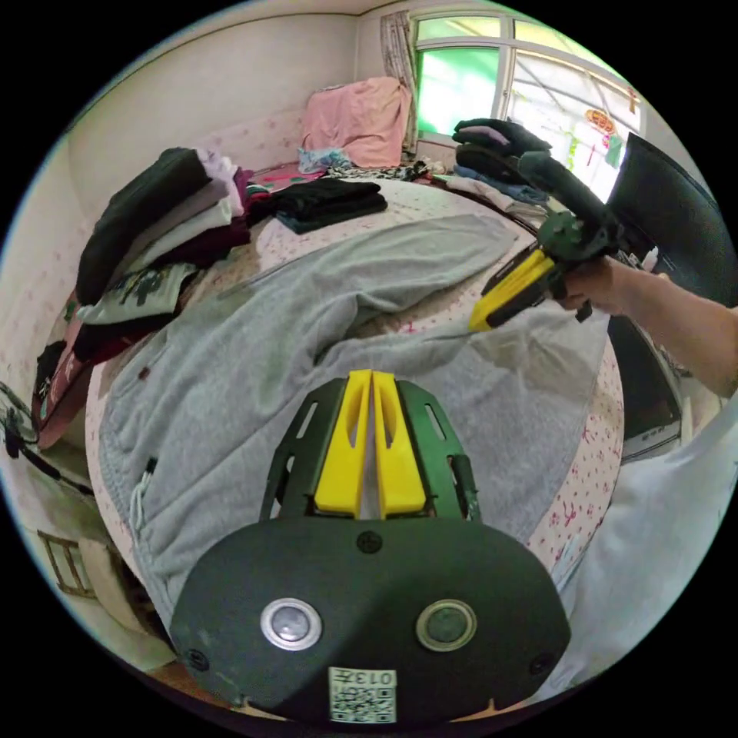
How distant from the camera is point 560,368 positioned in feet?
0.96

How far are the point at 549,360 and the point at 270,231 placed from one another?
2.446 feet

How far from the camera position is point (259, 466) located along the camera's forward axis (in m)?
0.20

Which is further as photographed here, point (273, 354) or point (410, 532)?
point (273, 354)

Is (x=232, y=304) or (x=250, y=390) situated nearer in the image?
(x=250, y=390)

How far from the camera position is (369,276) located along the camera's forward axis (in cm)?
37.9

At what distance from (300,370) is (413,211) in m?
0.64

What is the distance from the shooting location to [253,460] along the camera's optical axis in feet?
0.66

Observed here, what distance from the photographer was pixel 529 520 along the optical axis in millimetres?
188

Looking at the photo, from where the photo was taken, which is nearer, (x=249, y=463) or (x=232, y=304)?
(x=249, y=463)

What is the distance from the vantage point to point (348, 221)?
51.1cm

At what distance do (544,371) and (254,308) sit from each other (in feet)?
1.63

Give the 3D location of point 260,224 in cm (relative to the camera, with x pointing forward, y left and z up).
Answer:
(53.4, 35.9, 47.9)

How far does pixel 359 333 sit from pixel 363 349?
1.91 inches

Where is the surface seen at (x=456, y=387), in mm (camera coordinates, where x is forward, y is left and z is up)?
(270, -109, -17)

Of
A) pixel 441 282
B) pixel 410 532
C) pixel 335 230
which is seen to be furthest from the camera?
pixel 335 230

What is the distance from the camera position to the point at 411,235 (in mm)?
474

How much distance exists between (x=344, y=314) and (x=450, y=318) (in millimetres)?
181

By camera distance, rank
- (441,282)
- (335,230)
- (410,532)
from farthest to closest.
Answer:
(335,230)
(441,282)
(410,532)

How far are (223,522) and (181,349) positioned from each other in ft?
0.89

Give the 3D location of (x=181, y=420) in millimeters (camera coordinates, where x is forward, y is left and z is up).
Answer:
(220, 259, -62)

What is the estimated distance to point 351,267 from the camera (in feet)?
1.23

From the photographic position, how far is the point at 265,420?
0.733 feet
